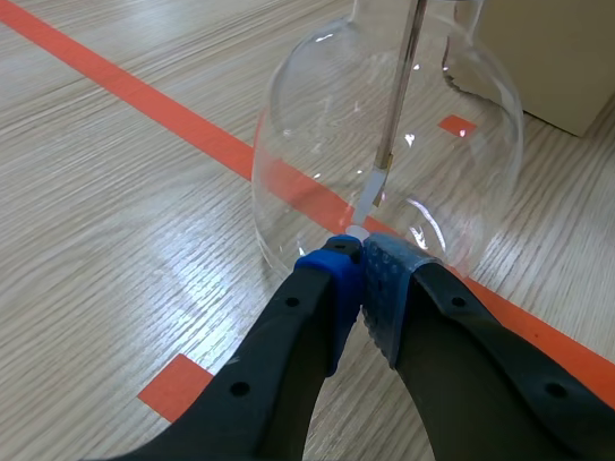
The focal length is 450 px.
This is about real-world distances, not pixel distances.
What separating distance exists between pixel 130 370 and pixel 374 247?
0.100m

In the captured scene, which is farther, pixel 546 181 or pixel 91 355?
pixel 546 181

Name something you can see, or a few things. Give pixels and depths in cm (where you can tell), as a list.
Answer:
- thin metal rod [404,79]: 11.6 cm
- round clear glass flask [300,147]
- pale strip [370,188]

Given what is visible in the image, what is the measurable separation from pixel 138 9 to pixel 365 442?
0.334 metres

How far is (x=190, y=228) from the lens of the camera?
0.200 meters

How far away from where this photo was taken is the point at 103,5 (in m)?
0.336

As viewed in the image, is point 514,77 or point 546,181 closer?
point 546,181

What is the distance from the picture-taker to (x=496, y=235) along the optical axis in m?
0.210

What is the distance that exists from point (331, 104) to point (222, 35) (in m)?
0.223

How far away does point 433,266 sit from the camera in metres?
0.099

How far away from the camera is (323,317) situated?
96 mm

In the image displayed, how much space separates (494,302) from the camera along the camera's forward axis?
0.184m

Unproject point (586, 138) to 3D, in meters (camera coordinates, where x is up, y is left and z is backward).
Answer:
(0.057, -0.173, -0.268)

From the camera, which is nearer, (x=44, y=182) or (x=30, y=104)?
(x=44, y=182)

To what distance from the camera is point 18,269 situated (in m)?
0.180

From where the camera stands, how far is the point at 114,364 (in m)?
0.157

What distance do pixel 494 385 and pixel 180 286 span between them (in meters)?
0.137

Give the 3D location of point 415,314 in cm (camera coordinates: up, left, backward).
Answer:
(-1.9, -2.4, -9.8)
